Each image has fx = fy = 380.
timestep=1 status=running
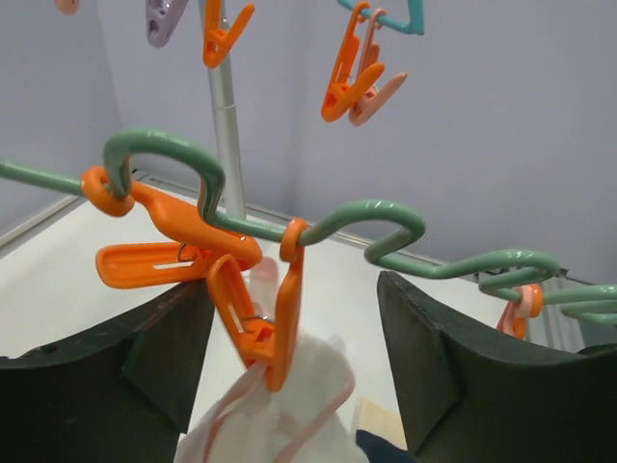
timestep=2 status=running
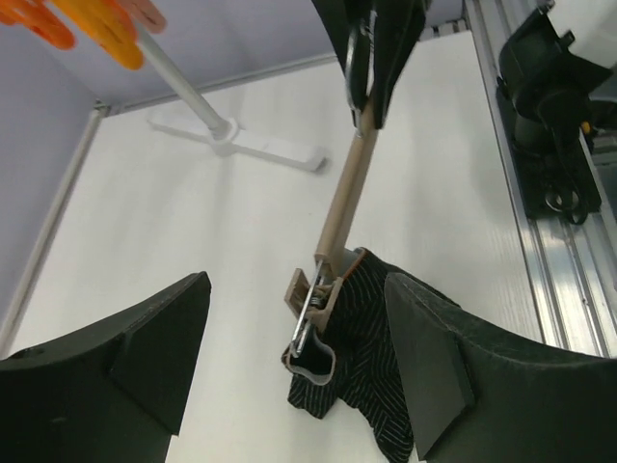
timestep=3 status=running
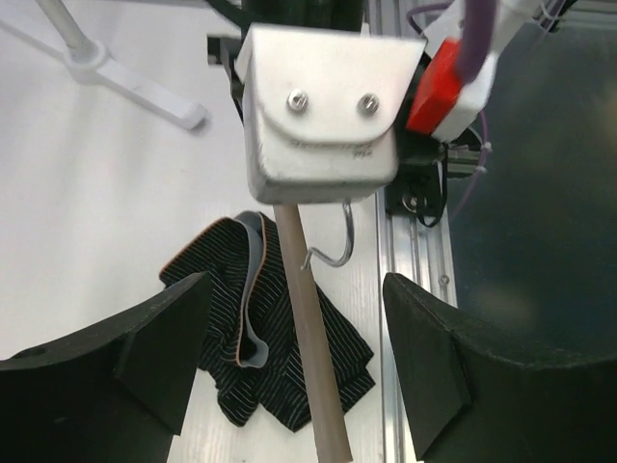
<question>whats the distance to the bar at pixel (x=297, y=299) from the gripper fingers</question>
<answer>0.057 m</answer>
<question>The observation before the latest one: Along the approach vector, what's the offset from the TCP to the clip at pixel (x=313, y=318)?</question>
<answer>0.017 m</answer>
